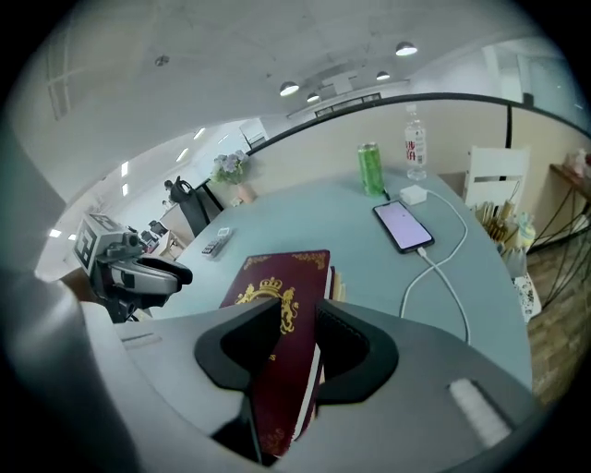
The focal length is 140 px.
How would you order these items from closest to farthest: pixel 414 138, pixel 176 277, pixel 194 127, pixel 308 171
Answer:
pixel 176 277, pixel 414 138, pixel 308 171, pixel 194 127

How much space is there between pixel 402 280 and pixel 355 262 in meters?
0.088

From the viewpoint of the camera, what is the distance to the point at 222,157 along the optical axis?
0.621 metres

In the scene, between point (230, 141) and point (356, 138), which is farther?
point (230, 141)

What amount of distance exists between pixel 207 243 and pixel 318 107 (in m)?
7.572

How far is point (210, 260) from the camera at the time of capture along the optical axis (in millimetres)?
466

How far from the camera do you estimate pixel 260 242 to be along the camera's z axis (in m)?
0.428

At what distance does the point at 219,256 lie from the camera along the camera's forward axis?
463 millimetres

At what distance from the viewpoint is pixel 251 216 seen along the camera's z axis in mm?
627

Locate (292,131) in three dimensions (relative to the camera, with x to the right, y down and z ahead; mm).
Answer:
(-21, -437, 543)

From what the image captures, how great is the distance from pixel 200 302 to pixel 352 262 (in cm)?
40.3

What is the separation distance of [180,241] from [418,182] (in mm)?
2794

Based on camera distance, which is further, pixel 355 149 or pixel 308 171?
pixel 308 171

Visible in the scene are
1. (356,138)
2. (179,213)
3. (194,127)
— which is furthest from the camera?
(194,127)

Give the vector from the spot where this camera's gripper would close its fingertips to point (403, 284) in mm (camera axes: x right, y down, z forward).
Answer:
(174, 33, 73)

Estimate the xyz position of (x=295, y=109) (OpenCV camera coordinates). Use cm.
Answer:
(-5.0, -582.9, 548.1)

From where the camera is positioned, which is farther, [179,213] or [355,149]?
[179,213]

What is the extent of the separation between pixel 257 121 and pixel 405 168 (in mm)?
5714

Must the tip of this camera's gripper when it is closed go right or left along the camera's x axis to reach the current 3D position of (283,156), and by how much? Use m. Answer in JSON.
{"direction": "left", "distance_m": 0.060}

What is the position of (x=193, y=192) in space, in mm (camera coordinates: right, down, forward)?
(-717, -258, 815)

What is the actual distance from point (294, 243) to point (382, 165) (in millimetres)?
502

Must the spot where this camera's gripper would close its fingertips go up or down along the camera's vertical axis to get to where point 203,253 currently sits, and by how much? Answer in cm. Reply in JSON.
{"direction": "down", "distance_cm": 4.1}

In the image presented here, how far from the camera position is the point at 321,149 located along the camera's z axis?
1.805 feet

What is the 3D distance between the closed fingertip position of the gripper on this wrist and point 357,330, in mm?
60

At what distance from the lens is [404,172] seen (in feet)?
1.351

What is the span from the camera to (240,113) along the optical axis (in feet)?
10.059

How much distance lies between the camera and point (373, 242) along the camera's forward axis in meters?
0.264
